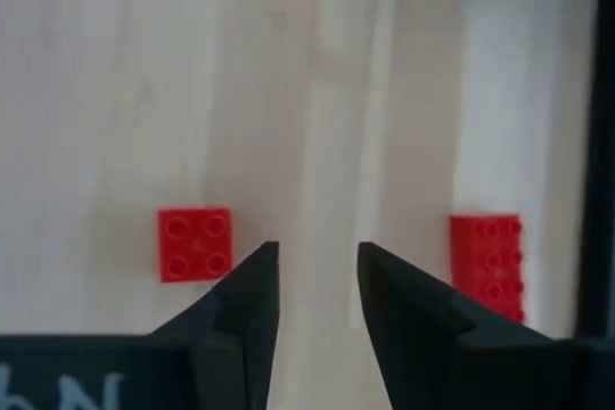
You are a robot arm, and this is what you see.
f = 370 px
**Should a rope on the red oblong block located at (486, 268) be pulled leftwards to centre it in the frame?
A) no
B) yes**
B) yes

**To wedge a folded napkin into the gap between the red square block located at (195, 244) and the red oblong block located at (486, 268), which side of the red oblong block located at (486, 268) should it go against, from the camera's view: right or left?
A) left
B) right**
A) left

